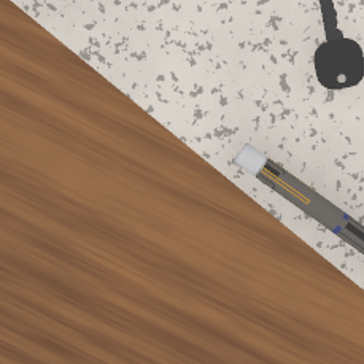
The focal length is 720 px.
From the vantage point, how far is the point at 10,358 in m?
0.377

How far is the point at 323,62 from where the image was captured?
31.9cm

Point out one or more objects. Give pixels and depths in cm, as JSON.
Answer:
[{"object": "key", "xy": [336, 51], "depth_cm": 31.7}, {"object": "pen", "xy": [342, 225], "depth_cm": 32.3}]

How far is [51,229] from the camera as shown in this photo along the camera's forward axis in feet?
1.182

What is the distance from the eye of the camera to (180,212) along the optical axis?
34.8 centimetres

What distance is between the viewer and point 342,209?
1.091 ft

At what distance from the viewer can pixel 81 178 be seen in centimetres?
35.3

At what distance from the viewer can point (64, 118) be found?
1.144ft
